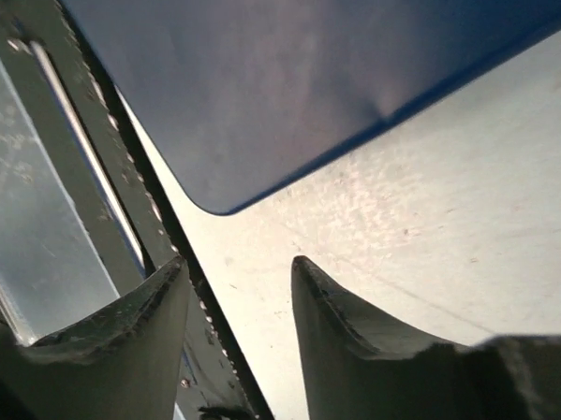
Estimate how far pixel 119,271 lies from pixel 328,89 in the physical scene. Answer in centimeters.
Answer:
Close to 31.4 centimeters.
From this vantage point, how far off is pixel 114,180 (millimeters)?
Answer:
I'd say 334 millimeters.
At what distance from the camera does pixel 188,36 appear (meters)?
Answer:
Close to 0.159 meters.
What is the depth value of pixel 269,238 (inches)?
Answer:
I'd say 10.5 inches.
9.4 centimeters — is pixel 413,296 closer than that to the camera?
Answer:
Nope.
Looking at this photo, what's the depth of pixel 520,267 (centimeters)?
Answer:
Somewhere near 19.2 centimeters.
